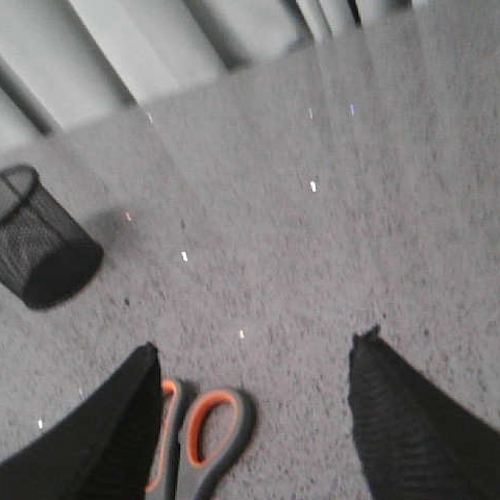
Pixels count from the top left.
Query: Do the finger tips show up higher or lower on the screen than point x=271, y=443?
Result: higher
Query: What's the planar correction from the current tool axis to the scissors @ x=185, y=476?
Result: left: 1.5 inches, down: 5.9 inches
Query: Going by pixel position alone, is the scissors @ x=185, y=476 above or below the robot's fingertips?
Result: below
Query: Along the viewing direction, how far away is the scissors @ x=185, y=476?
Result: about 11.1 inches
